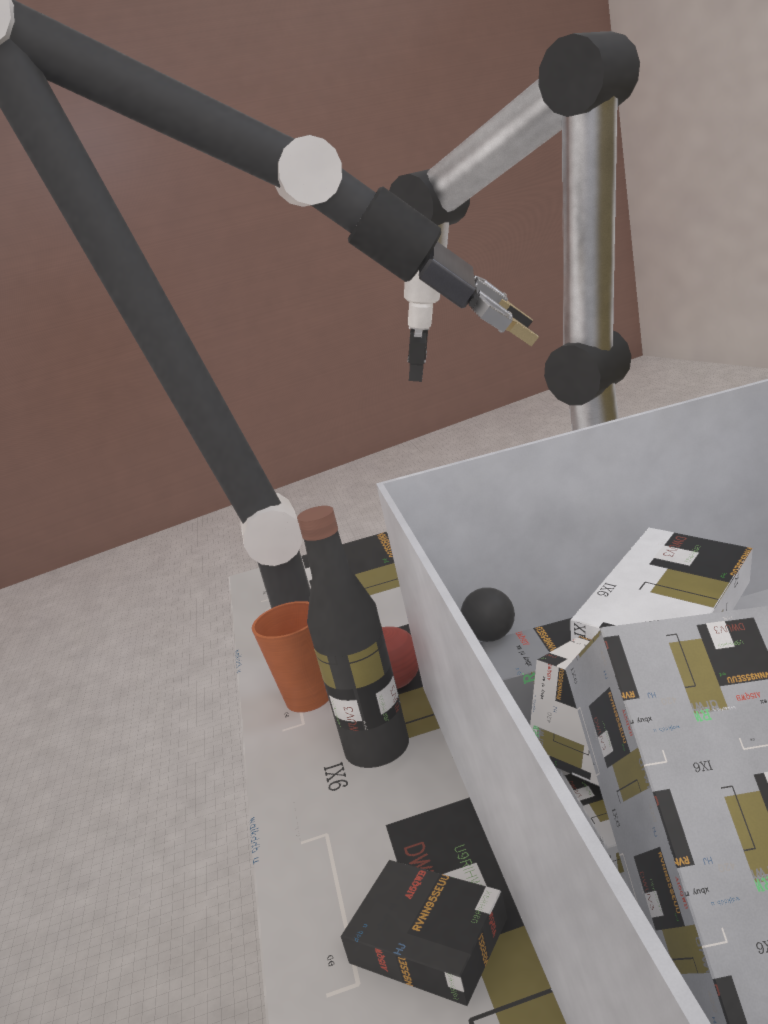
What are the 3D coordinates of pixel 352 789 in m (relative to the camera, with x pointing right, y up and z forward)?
(-0.027, -0.235, 0.690)

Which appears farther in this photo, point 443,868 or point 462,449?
point 462,449

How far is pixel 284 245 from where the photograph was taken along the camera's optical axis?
3740 mm

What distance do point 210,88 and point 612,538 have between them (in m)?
3.354

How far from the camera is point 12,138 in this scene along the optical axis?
316.4 centimetres

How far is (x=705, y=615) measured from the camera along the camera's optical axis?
1.328 feet

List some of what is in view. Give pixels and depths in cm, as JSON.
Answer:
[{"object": "box", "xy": [426, 930], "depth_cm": 51.4}, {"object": "bottle", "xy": [351, 649], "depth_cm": 66.7}]

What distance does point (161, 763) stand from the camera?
2121mm

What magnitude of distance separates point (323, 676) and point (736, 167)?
402.5 cm

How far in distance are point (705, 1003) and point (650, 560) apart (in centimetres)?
41.6

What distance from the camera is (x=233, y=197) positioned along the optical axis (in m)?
3.588

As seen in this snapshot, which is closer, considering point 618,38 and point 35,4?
point 618,38

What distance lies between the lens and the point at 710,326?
4.339 m

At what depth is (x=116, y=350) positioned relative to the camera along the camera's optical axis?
352.2 centimetres

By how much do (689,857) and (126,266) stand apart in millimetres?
677

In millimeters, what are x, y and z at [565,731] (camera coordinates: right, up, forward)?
(130, -158, 587)

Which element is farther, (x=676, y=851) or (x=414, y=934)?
(x=414, y=934)

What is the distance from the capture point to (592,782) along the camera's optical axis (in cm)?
57.8
